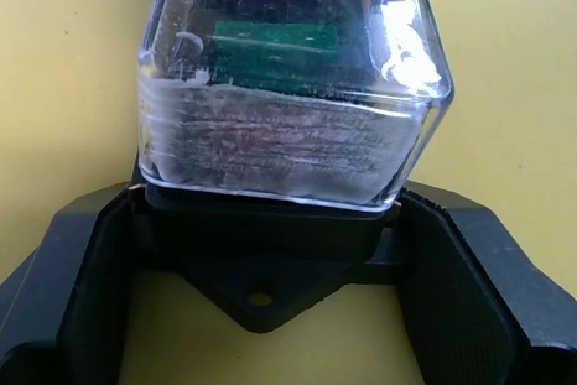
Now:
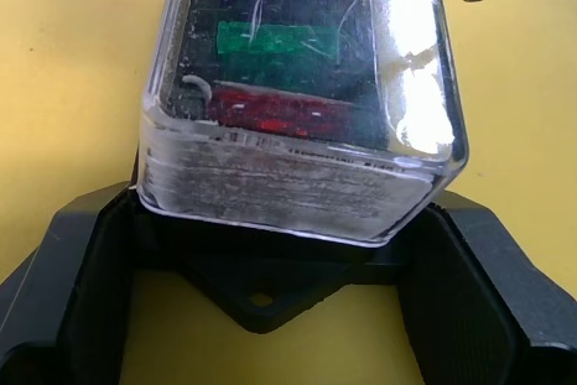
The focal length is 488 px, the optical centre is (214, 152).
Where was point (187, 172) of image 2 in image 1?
[184, 129]
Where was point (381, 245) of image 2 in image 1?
[382, 213]
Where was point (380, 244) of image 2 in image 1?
[381, 209]
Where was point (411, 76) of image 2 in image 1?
moved
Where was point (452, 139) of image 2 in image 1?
moved
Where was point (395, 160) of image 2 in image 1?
moved
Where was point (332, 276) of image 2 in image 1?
on the gripper
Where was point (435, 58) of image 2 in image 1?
moved
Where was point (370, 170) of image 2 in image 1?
moved
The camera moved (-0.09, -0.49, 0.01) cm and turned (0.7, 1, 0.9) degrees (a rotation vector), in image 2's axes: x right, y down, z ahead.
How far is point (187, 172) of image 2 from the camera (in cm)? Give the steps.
In image 1: (184, 129)
Lens distortion: small
With the camera's turn undone = (184, 129) rotated by (-0.7, -1, -0.9) degrees = (175, 135)
Parallax in y = 135 - 172 = -37 px
Pixels from centre = 135 - 152 = -17 px
Depth = (focal length * move down - pixels from centre * move ahead) / parallax = (488 * (-0.49) - (-17) * 0.01) / (-37) = (-239.12 - (-0.17)) / (-37) = -238.95 / (-37) = 6.5 cm
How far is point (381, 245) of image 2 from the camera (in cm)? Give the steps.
In image 1: (382, 213)
Lens distortion: small
With the camera's turn undone = (382, 213) rotated by (-0.7, -1, -0.9) degrees = (374, 216)
Parallax in y = 216 - 245 = -29 px
Pixels from centre = 216 - 152 = 64 px
Depth = (focal length * move down - pixels from centre * move ahead) / parallax = (488 * (-0.49) - 64 * 0.01) / (-29) = (-239.12 - 0.64) / (-29) = -239.76 / (-29) = 8.3 cm
